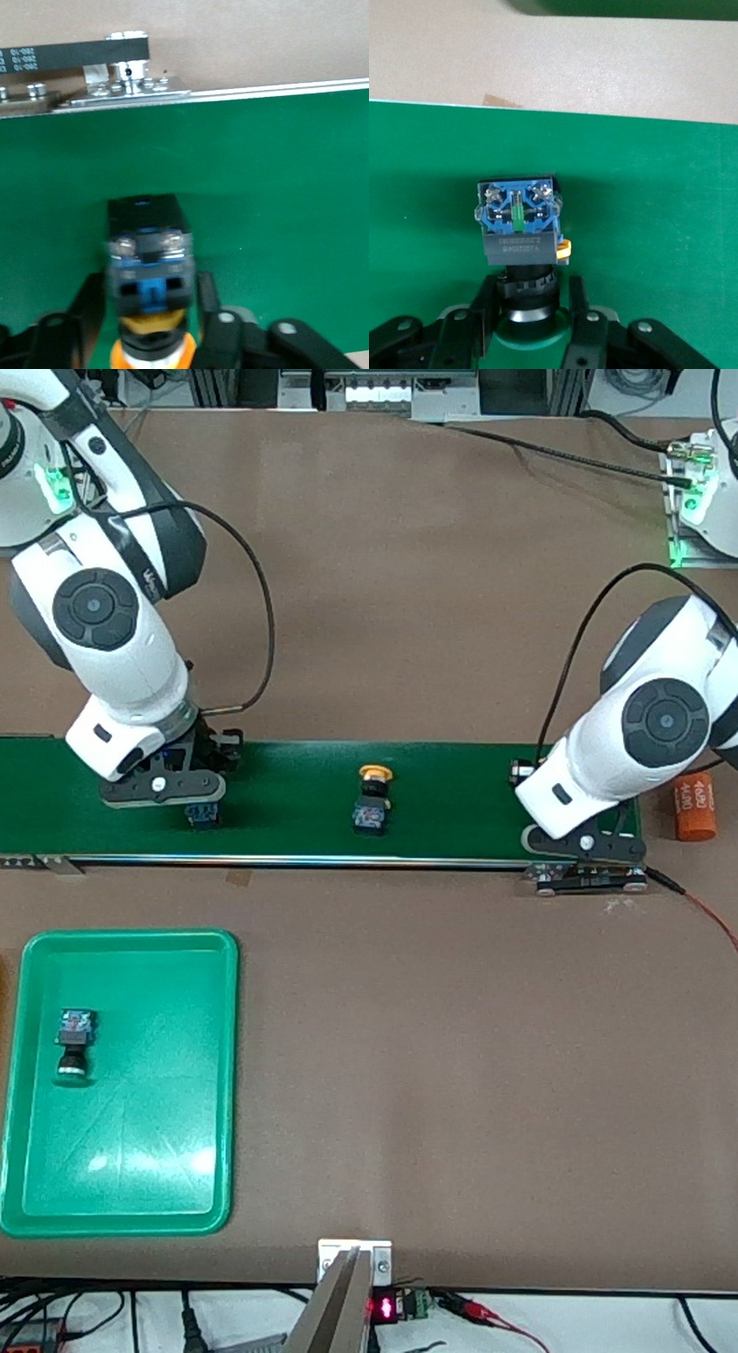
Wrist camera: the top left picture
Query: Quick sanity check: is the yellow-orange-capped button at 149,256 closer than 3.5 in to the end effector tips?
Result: yes
